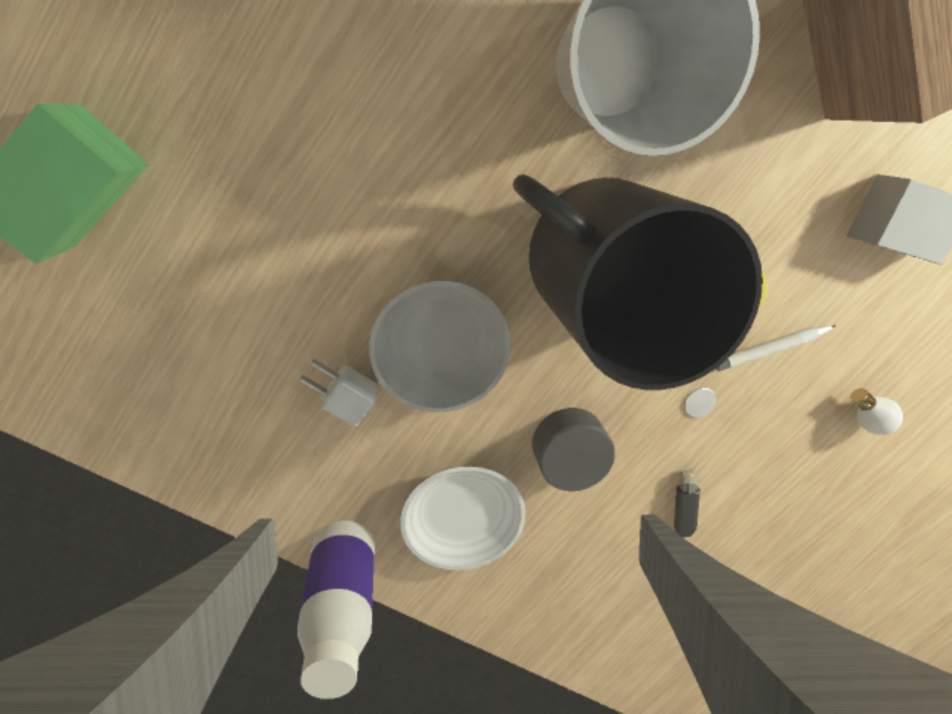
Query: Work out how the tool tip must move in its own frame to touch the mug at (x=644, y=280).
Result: It's 11.3 cm right, 3.9 cm up and 26.1 cm forward.
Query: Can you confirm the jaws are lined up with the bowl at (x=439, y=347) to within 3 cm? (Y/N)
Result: Y.
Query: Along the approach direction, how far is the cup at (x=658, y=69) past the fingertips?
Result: Looks like 23.4 cm.
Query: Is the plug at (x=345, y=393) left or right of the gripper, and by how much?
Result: 7.0 cm left or so.
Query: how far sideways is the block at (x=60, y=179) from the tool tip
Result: My estimate is 18.8 cm left.
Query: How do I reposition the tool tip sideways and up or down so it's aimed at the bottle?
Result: 7.5 cm left and 14.7 cm down in the tool frame.
